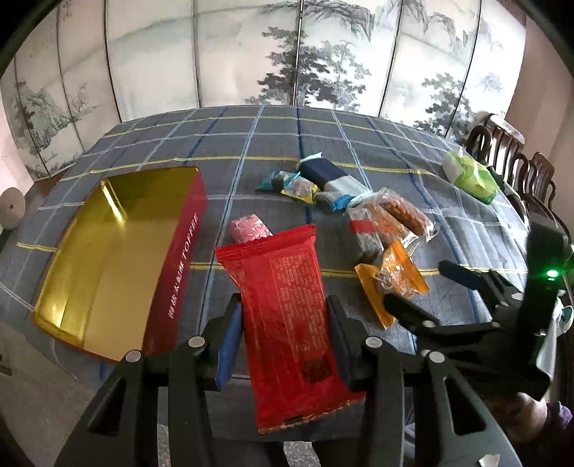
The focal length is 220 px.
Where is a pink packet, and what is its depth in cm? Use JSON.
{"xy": [249, 228], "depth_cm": 22.4}
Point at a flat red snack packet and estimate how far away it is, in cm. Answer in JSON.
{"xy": [283, 309], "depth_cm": 10.9}
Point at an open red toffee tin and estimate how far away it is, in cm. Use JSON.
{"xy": [108, 259], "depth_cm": 21.6}
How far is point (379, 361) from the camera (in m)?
0.06
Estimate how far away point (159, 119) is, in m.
0.51
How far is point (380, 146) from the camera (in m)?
0.44
